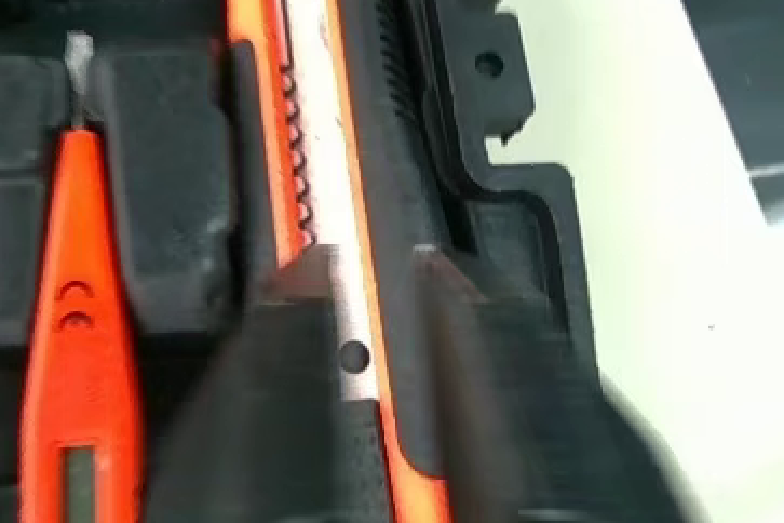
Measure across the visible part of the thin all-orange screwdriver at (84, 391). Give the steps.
Physical span: about 1.6 cm
Endpoints: (24, 391), (141, 391)
Span in the image = 141 - 24 = 117 px
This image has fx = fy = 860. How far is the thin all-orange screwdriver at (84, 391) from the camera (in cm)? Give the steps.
Distance = focal length * physical span / span in the image = 860 * 1.6 / 117 = 11.8 cm
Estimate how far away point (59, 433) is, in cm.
11.9
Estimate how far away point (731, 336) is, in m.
0.152
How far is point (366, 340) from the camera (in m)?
0.113
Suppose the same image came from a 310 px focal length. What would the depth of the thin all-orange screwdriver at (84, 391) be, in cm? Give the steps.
Distance = focal length * physical span / span in the image = 310 * 1.6 / 117 = 4.2 cm
